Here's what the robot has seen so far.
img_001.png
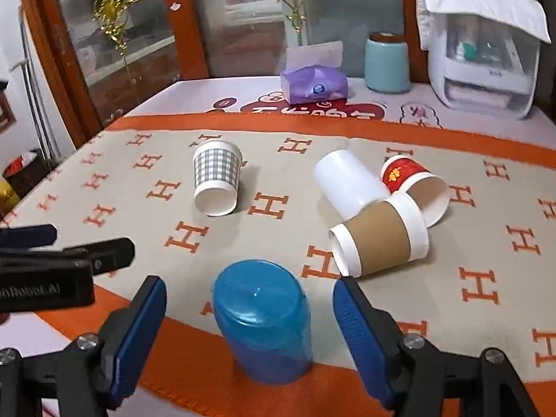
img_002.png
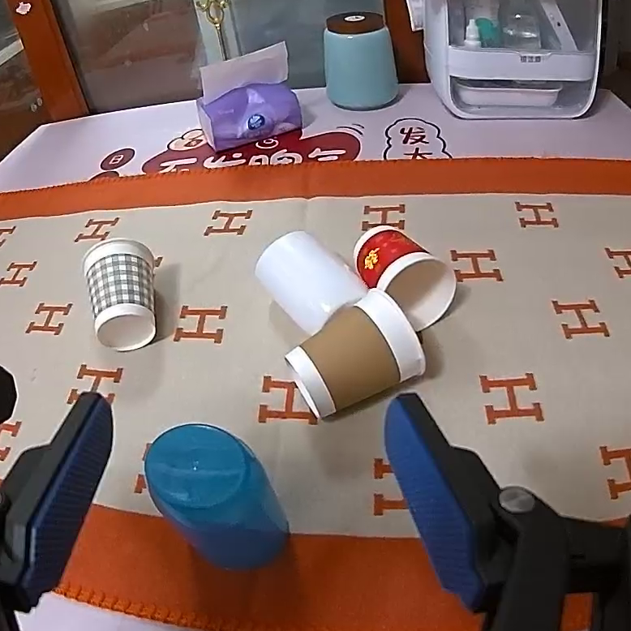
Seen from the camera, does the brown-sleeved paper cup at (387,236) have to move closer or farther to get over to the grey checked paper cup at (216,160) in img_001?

farther

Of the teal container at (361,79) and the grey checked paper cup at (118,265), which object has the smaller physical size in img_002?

the grey checked paper cup

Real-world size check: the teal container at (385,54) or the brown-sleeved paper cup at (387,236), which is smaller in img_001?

the brown-sleeved paper cup

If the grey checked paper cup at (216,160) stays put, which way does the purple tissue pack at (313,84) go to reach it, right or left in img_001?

left

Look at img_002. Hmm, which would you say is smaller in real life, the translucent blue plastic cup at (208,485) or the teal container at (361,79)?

the translucent blue plastic cup

